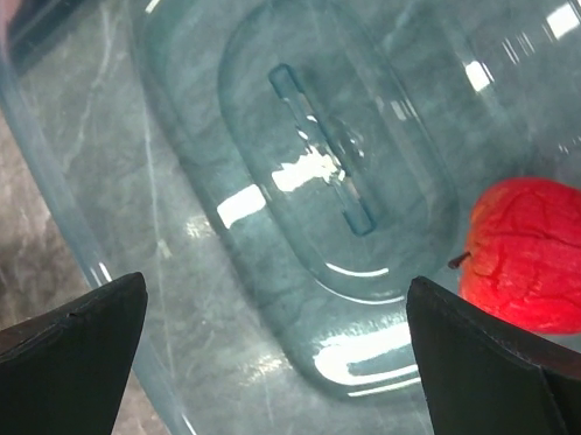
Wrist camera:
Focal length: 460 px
How far to go forward till I'm level with the red fruit? Give it in inches. Format: JSON
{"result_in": 0.7}
What left-right shift would put the TCP in line with the red fruit? Give it in inches. Format: JSON Positive means right.
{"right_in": 4.0}
